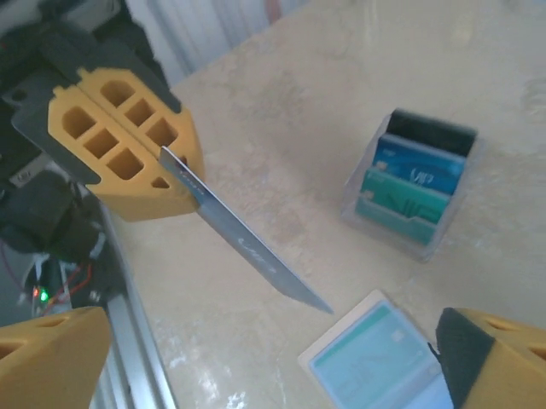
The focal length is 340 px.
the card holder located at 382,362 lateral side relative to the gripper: right
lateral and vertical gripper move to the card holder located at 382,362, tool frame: 10 centimetres to the right, 19 centimetres down
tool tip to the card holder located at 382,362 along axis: 13 centimetres
